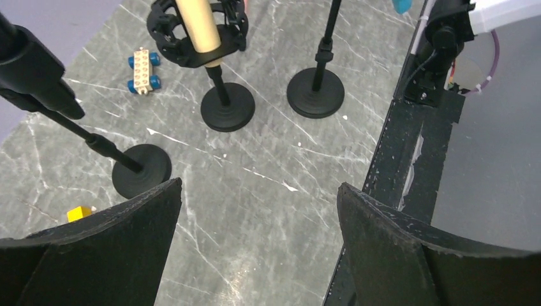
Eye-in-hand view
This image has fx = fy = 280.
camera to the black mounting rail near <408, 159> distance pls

496 millimetres

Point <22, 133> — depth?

572 millimetres

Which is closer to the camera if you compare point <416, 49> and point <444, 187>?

point <444, 187>

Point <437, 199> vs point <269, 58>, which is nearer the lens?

point <437, 199>

